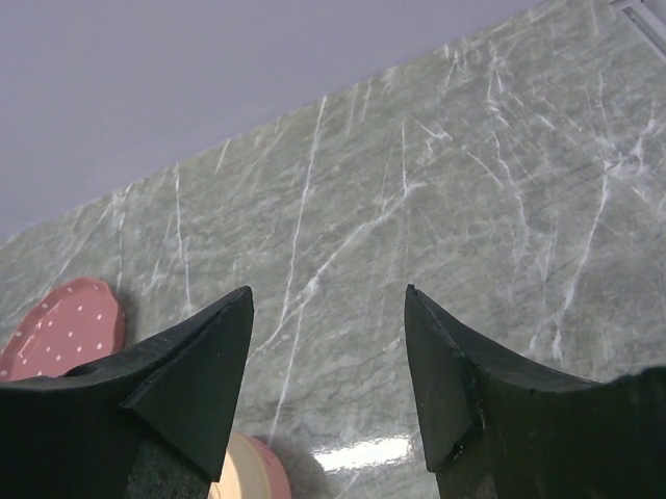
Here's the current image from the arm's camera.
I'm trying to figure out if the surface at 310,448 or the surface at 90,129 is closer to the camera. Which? The surface at 310,448
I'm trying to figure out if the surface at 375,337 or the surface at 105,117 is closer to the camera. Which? The surface at 375,337
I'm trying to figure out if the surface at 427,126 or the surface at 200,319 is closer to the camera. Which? The surface at 200,319
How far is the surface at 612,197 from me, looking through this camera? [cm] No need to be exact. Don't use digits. Thirty-three centimetres
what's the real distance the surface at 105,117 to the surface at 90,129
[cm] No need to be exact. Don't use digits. Three centimetres
